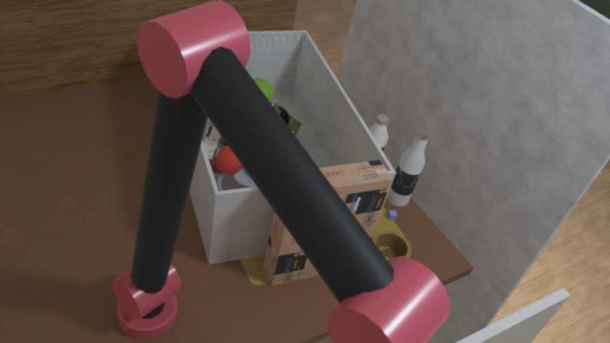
range the point at (225, 136) to the bottle located at (409, 170)	0.9 m
sensor-to-bottle located at (409, 170) distance	1.4 m
depth reading for the point at (345, 335)	0.5 m
est. distance the point at (345, 335) to the point at (545, 40)	1.1 m
the point at (203, 153) depth estimate	1.2 m
the point at (581, 171) vs the point at (225, 136) closest	The point at (225, 136)
the point at (380, 243) distance from lens	1.4 m
